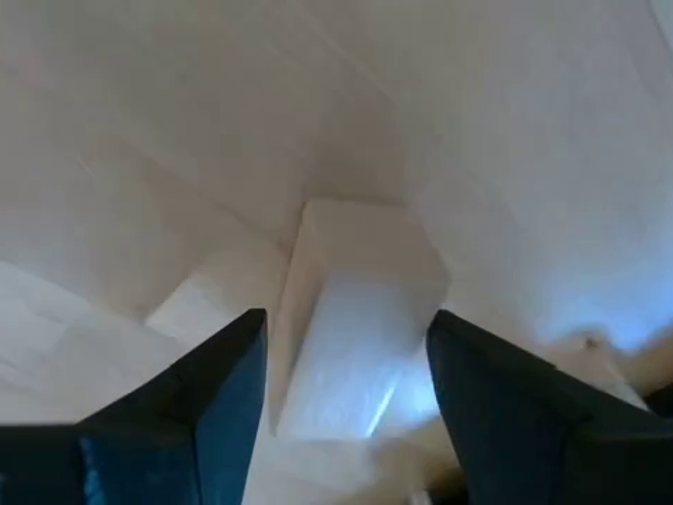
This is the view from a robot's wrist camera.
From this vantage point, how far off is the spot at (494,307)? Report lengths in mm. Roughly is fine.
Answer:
162 millimetres
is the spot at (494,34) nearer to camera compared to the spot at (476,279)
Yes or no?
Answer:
yes
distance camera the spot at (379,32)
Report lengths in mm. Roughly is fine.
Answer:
96 millimetres
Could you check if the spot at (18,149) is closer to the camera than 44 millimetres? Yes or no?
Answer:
no
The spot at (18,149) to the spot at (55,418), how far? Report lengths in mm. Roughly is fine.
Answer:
107 millimetres
